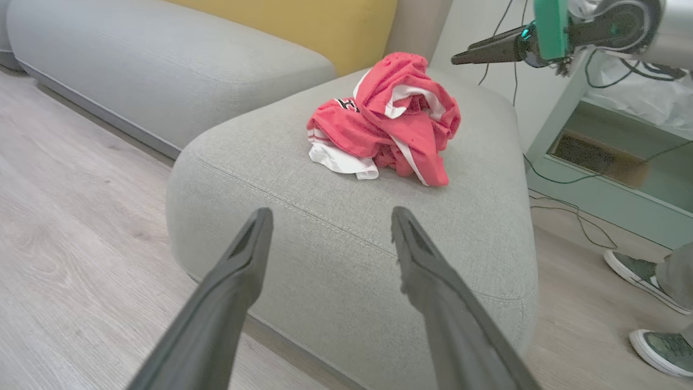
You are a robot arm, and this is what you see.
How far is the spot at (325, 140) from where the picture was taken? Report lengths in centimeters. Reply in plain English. The camera's distance to the spot at (325, 140) comes out to 42.5 cm.
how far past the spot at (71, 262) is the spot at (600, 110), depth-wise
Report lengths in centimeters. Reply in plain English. Compared with the spot at (71, 262), the spot at (600, 110) is farther from the lens by 57.0 cm.
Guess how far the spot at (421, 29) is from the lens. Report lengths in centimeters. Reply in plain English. The spot at (421, 29) sits 118.0 cm from the camera.
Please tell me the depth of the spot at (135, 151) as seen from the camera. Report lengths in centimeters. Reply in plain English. The camera's distance to the spot at (135, 151) comes out to 92.7 cm.
